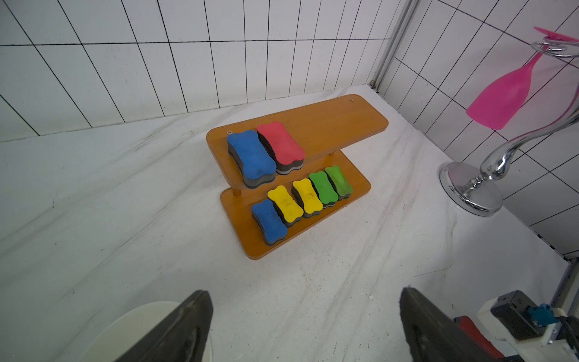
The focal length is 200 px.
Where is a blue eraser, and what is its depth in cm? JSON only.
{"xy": [270, 220], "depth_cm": 33.3}
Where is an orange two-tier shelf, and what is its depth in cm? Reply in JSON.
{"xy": [338, 125], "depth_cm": 32.3}
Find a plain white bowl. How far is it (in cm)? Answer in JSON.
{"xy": [135, 329], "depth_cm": 21.6}
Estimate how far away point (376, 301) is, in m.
0.32
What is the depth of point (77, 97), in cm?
36.4
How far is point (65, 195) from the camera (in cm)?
32.4
